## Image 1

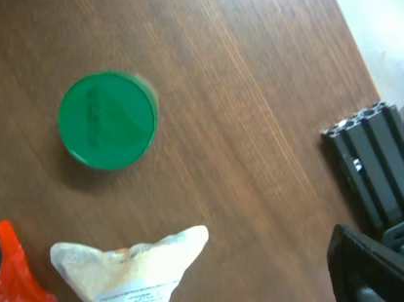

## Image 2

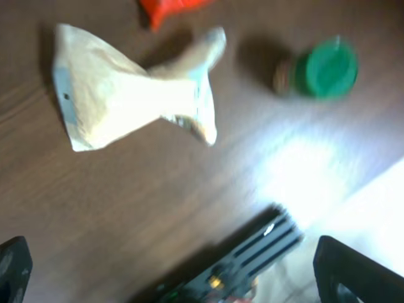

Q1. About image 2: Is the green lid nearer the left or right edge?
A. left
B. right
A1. B. right

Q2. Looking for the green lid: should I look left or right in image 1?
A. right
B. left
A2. B. left

